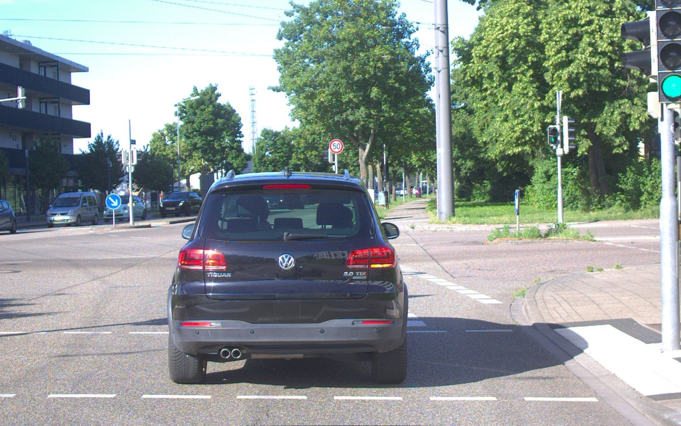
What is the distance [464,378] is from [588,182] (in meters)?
36.3

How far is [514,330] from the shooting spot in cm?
1314

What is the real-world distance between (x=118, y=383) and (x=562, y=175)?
45805mm

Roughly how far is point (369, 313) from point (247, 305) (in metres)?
0.85

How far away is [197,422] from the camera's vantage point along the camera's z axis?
313 inches

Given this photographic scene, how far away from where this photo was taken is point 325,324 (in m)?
8.60

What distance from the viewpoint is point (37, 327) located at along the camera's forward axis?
44.8 feet

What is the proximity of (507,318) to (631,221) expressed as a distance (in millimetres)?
26502

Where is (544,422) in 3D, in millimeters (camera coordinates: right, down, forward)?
(1373, 1409, 8073)

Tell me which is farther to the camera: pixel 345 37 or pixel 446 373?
pixel 345 37

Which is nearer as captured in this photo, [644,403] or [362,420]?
[362,420]

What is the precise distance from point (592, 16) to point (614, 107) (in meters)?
3.26

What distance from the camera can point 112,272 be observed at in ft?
72.9

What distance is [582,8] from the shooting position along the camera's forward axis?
4010 cm

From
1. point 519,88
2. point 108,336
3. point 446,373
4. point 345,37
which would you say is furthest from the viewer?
point 345,37

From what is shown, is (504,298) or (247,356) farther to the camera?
(504,298)

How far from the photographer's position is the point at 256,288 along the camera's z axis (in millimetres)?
8563

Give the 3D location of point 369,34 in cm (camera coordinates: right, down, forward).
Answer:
(148, -816, 5737)

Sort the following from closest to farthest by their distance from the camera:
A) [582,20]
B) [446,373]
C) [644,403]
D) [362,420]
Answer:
[362,420]
[644,403]
[446,373]
[582,20]

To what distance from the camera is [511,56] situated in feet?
129

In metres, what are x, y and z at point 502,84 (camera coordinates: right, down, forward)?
(5.81, -4.35, 42.90)

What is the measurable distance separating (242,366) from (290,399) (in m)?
0.54

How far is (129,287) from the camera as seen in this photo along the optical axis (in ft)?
61.6
